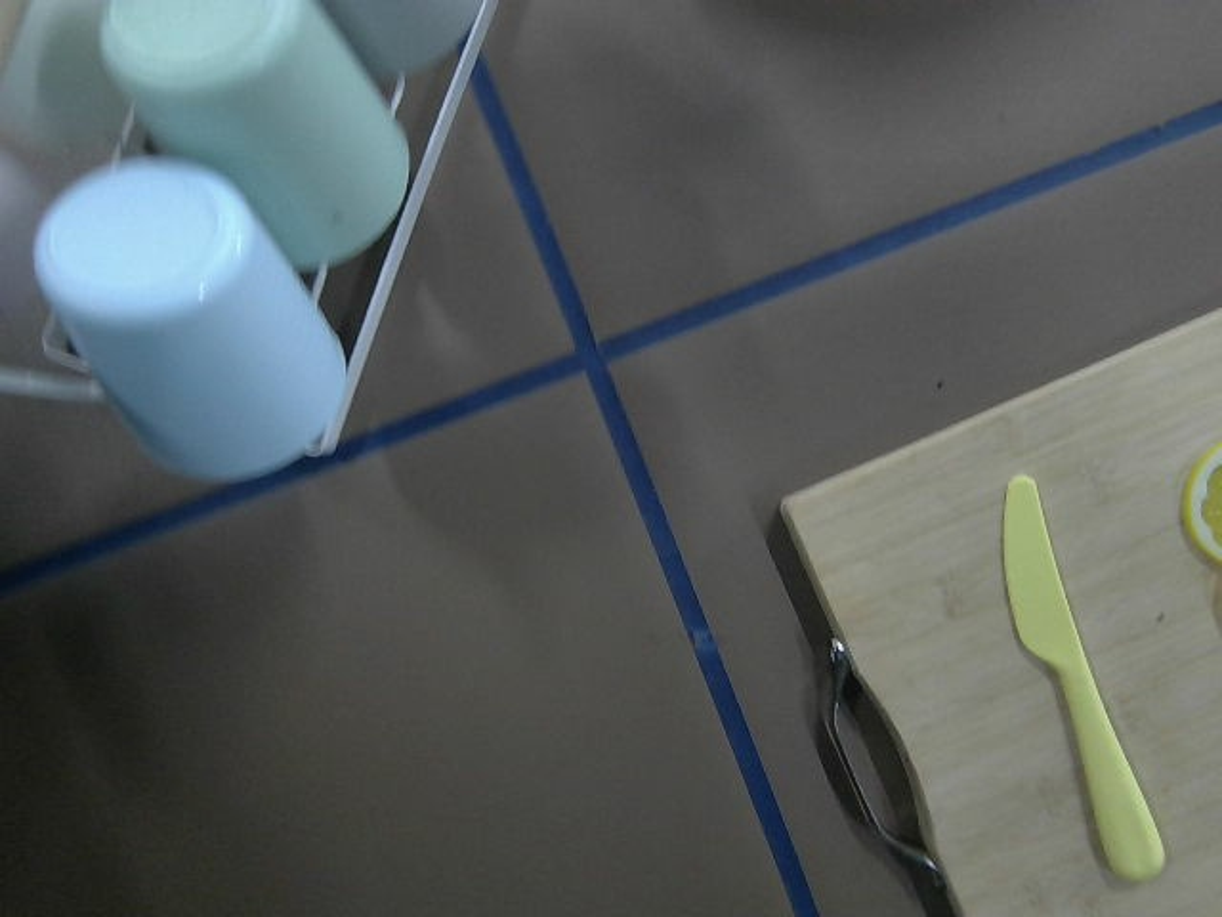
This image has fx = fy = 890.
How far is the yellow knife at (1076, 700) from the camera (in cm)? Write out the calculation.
True size: about 16.6 cm
Endpoints: (1006, 500), (1139, 878)
Size in pixels = sqrt((1139 - 1006)^2 + (878 - 500)^2) = 401 px
Depth = focal length * true size / size in pixels = 890 * 16.6 / 401 = 36.8 cm
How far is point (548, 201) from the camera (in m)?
0.399
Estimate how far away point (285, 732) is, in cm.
39.5
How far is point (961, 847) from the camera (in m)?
0.371
